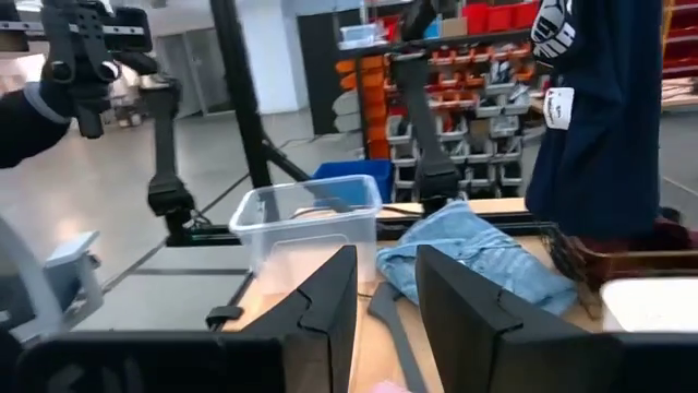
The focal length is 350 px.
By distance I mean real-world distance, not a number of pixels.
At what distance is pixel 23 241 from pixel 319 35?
421.8 cm

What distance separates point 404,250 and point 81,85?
510 mm

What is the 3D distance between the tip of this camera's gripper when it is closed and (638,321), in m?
0.241

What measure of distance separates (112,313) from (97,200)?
97.81 inches

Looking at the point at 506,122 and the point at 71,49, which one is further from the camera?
the point at 506,122

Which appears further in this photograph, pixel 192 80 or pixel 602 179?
pixel 192 80

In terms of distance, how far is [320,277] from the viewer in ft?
0.263

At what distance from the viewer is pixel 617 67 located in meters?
0.397

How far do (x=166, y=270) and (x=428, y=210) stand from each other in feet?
7.476

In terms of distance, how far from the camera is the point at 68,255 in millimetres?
1218

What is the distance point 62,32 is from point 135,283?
2.330m

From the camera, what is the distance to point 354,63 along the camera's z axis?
8.855 ft

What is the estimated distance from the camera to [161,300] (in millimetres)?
2104

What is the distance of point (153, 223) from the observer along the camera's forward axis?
3.209 m

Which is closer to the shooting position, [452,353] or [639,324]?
[452,353]

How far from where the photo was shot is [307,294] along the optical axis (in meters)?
0.072

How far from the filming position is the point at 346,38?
9.231ft

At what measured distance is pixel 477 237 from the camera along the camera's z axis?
60.1 cm

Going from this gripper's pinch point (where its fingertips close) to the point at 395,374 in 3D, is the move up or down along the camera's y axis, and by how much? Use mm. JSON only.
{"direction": "down", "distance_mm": 209}

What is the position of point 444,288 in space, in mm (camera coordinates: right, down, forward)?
(21, 20, 80)

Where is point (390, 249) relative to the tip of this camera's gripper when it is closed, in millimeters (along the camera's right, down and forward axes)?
(64, 74, 531)

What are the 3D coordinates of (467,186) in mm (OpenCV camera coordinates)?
(803, -83, 2406)

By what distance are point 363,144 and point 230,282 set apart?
4.878 feet

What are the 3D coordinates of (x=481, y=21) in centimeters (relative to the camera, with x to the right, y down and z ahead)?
(78.1, -105.1, 207.5)

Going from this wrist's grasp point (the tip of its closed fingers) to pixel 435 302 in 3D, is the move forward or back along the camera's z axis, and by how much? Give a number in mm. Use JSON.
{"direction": "back", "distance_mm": 23}

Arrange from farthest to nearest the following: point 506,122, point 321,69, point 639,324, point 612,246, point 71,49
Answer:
point 321,69, point 506,122, point 612,246, point 71,49, point 639,324

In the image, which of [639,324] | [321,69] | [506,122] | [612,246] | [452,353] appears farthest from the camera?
[321,69]
